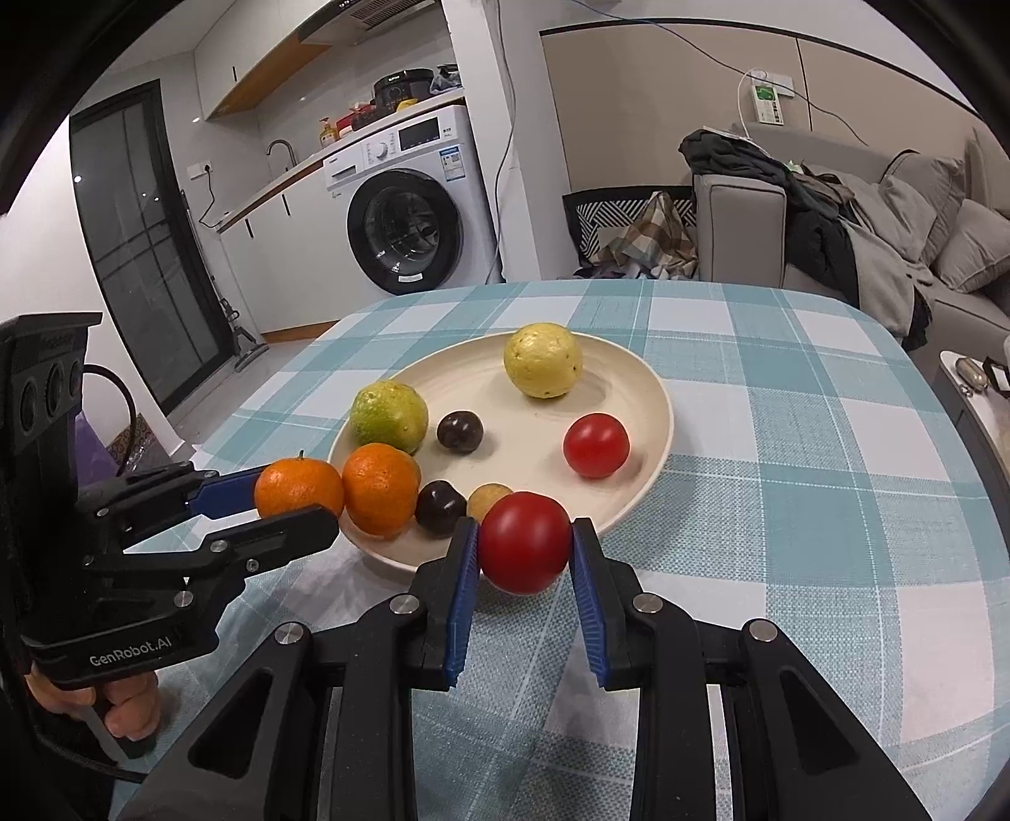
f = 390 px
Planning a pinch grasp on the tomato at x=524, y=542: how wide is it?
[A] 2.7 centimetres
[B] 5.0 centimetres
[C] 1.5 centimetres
A
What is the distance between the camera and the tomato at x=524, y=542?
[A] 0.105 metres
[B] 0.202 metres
A
